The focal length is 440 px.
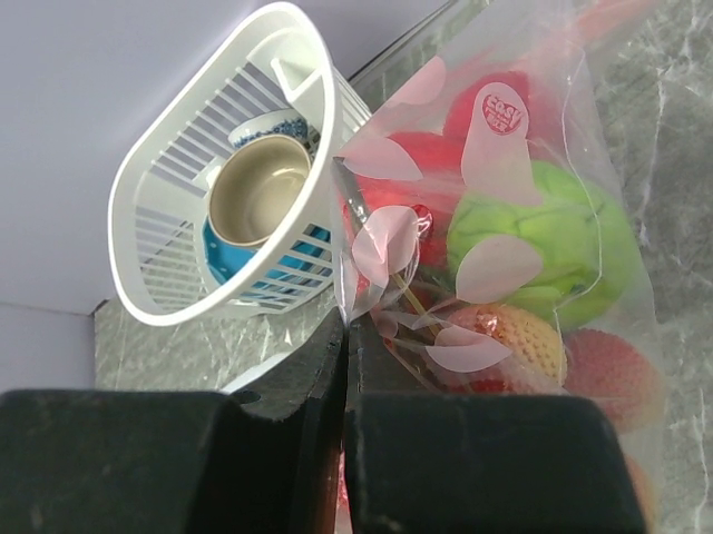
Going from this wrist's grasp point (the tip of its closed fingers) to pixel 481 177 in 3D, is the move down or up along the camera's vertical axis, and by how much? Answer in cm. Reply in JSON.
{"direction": "up", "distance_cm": 5.2}

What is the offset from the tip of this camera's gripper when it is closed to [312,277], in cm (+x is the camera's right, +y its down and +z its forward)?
(-5.7, -0.3, 37.1)

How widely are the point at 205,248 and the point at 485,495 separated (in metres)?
0.587

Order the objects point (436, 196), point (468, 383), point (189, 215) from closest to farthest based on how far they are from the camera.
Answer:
point (468, 383) → point (436, 196) → point (189, 215)

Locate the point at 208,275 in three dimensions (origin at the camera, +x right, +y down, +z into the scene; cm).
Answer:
(-21.9, 1.5, 61.4)

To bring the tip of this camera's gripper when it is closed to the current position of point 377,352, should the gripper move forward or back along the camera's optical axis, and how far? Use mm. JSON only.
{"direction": "back", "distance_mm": 47}

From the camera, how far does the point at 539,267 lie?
0.548 ft

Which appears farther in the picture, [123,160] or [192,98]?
[123,160]

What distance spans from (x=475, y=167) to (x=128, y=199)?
63.0cm

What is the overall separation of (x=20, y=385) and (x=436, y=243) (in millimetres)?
939

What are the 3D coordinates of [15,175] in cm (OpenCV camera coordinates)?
(-51.0, -13.0, 63.0)

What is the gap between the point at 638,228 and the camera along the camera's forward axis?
391mm

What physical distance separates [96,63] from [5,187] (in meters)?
0.261

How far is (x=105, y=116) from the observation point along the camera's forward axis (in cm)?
60.2

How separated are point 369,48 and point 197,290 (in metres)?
0.441

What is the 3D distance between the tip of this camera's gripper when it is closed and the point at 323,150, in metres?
0.292

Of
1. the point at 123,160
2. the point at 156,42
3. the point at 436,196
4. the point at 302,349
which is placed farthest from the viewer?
the point at 123,160

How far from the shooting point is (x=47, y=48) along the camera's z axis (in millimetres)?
506

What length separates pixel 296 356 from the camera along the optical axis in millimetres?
100

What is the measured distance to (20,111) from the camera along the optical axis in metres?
0.558

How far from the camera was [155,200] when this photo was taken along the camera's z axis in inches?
26.87

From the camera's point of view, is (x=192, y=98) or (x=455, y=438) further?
(x=192, y=98)

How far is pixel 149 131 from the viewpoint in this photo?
621 mm

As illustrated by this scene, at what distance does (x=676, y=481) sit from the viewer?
33.4 centimetres

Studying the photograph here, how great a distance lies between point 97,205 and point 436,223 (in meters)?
0.745

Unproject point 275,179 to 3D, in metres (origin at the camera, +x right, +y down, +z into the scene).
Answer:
(-0.114, -0.109, 0.560)

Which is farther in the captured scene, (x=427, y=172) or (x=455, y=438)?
(x=427, y=172)
